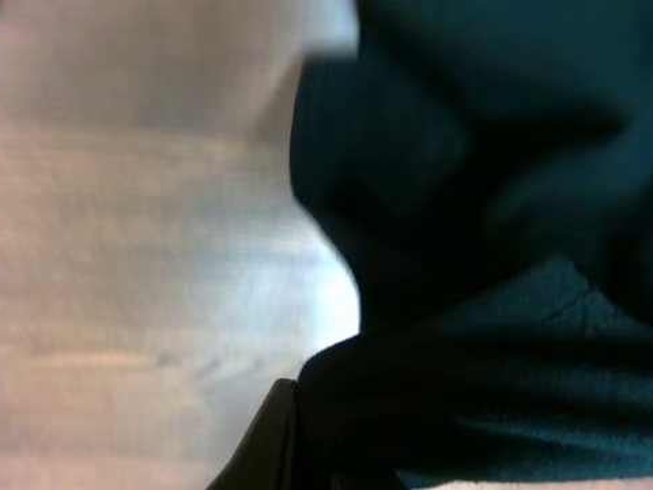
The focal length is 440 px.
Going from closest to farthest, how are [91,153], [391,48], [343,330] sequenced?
1. [391,48]
2. [91,153]
3. [343,330]

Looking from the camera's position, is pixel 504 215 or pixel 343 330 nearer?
pixel 504 215

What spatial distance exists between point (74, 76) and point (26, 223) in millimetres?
99

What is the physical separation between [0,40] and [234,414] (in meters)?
0.285

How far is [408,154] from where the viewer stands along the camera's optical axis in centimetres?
23.5

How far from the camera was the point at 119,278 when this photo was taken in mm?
283

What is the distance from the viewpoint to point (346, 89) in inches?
8.73

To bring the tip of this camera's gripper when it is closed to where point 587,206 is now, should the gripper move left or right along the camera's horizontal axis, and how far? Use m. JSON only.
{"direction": "right", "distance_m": 0.145}

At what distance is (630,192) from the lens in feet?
0.783

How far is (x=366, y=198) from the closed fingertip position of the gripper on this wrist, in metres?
0.164

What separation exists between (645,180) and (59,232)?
13.20 inches

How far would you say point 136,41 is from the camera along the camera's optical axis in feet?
0.710

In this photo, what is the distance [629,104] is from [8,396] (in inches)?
17.81

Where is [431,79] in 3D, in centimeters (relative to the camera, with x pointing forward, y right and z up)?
(21.9, 5.2, 8.2)

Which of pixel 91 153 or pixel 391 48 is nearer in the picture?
pixel 391 48

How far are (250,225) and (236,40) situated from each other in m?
0.102

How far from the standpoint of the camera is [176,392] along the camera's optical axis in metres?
0.334

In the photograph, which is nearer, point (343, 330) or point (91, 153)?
point (91, 153)

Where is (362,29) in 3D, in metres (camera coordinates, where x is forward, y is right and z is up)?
(0.213, 0.017, 0.104)

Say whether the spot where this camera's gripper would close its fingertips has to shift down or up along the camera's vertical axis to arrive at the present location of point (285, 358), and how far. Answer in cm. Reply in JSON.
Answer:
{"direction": "down", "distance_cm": 4.8}

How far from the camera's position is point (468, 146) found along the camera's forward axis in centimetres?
23.2

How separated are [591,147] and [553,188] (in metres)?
0.026

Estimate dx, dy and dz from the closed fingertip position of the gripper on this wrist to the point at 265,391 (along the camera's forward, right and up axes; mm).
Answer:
(239, -43, -77)

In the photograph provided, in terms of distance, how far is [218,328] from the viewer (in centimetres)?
30.4

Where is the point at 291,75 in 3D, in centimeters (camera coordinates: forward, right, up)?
(22.5, -1.8, 8.7)

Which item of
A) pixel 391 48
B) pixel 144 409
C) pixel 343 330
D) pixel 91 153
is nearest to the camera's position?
pixel 391 48

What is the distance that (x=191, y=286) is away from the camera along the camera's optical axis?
0.287 metres
